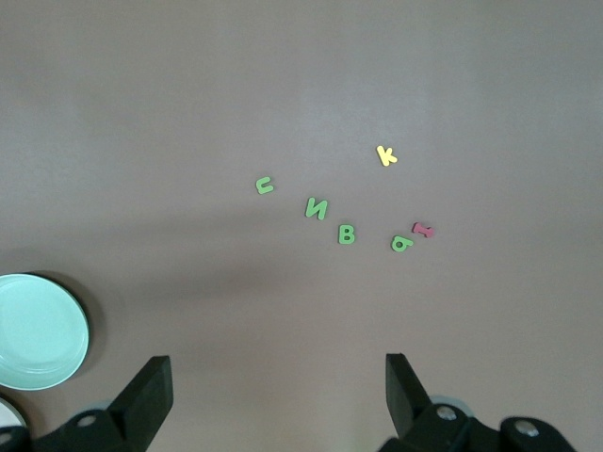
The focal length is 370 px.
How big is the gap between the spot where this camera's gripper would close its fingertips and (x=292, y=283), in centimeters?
44.7

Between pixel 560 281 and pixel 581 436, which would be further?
pixel 581 436

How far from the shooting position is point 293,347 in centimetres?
62.7

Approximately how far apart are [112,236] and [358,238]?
400 millimetres

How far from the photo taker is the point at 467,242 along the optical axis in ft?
1.987

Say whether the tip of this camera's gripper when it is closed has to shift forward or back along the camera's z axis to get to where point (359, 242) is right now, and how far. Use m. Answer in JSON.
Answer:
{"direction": "forward", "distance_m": 0.437}

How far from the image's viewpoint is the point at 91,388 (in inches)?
24.80

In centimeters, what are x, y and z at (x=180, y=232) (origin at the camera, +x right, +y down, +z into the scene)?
(-19.9, 0.8, 59.1)

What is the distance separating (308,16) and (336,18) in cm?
4.3

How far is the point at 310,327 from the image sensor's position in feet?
2.043

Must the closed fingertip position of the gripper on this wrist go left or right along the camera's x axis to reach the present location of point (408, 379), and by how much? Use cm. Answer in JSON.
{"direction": "right", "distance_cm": 4.7}

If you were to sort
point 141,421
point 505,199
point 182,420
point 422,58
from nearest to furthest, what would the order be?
point 141,421
point 422,58
point 505,199
point 182,420

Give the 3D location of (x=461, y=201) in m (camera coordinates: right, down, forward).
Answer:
(0.258, -0.043, 0.594)

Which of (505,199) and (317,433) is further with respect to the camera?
(317,433)

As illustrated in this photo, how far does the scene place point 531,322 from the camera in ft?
2.073

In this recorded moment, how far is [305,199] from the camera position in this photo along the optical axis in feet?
1.928

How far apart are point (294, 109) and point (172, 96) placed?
0.188 meters

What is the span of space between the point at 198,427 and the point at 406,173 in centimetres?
57.2

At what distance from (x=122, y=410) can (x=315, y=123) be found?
511mm

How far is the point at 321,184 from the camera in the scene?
0.584 metres

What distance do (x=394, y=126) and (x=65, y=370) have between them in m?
0.673

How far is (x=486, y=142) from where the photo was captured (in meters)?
0.580

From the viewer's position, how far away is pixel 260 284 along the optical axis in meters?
0.608

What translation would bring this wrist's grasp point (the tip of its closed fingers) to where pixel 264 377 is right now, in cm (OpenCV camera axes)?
(-5.7, 20.2, 47.1)

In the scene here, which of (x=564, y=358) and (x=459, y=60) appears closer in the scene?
(x=459, y=60)

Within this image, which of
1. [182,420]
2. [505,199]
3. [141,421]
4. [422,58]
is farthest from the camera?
[182,420]

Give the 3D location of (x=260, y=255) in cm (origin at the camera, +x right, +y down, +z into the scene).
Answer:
(-7.0, 4.6, 60.0)
